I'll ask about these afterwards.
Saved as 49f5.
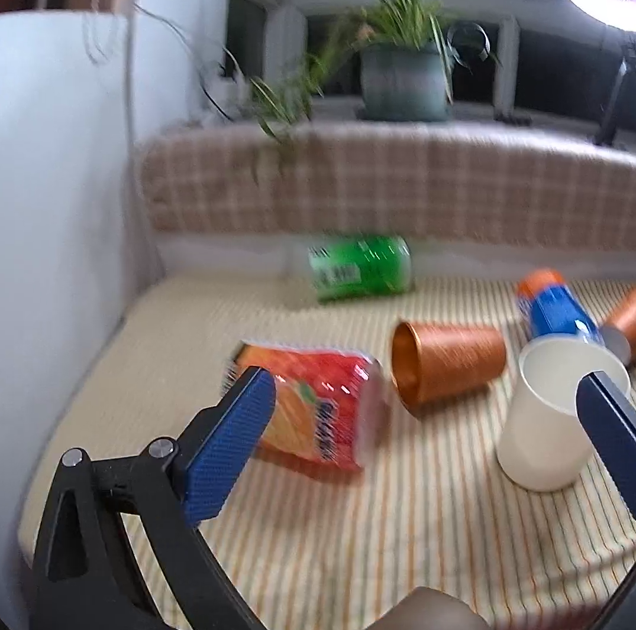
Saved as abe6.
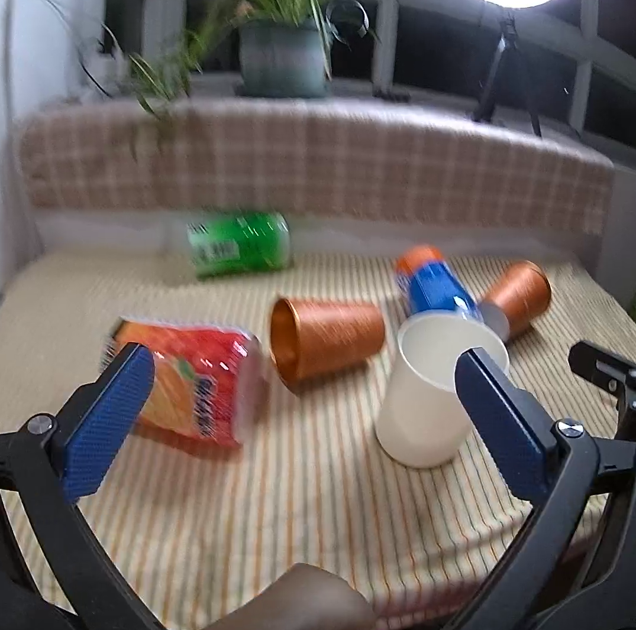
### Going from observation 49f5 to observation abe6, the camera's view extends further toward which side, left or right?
right

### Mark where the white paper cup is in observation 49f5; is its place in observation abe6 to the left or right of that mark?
left

